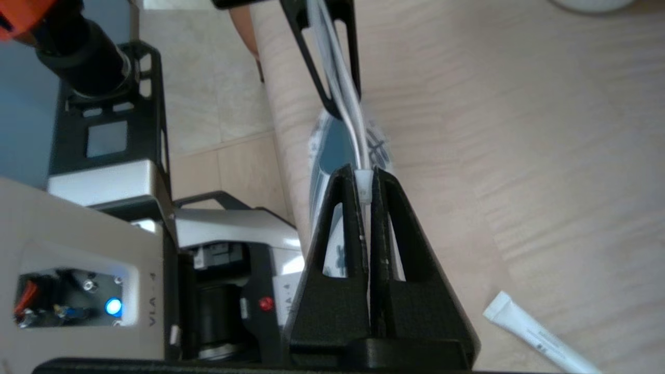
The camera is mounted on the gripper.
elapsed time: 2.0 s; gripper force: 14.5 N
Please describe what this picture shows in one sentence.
A black robotic gripper holds a thin, pale, flexible item above a light wood-grain surface, with a slim white packet or tube at the lower right and robotic equipment on the left.
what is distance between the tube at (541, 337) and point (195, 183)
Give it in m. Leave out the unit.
1.217
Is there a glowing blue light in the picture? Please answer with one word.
Yes
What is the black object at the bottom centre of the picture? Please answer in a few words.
A robotic gripper
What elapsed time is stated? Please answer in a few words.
2.0 s
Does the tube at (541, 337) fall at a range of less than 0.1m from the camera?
nope
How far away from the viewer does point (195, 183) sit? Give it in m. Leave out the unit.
1.227
